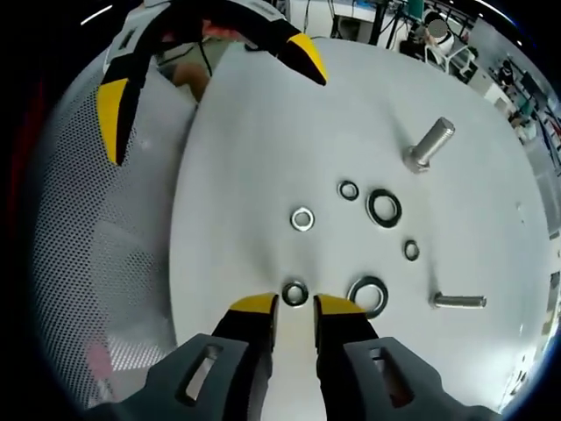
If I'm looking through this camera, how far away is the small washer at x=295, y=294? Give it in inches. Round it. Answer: 5
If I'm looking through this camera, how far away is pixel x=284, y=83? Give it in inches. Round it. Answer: 8
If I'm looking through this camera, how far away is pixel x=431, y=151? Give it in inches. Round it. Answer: 5
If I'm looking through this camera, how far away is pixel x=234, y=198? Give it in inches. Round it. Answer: 6
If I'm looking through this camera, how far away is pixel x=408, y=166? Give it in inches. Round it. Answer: 6
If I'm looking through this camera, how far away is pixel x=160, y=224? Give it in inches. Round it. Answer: 6
